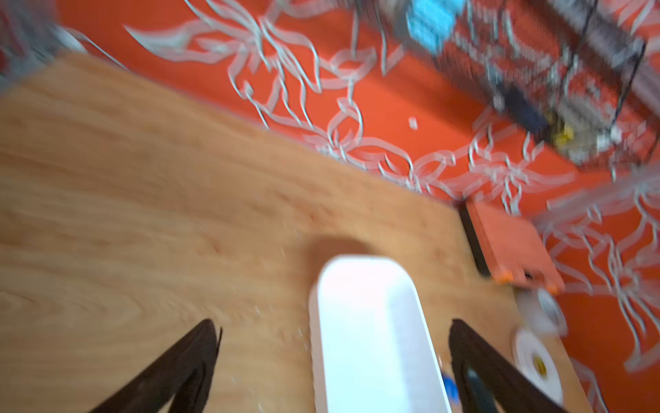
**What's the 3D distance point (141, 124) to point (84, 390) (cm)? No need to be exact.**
32cm.

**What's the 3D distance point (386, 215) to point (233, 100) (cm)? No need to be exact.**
37cm.

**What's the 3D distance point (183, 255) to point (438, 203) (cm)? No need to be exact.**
59cm.

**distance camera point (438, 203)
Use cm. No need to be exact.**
63cm.

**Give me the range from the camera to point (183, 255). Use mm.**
293mm.

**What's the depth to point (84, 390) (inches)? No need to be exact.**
8in.

